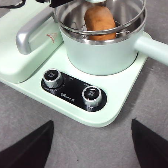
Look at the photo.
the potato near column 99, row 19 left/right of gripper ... right
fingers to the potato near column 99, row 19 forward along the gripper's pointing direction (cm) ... 21.1
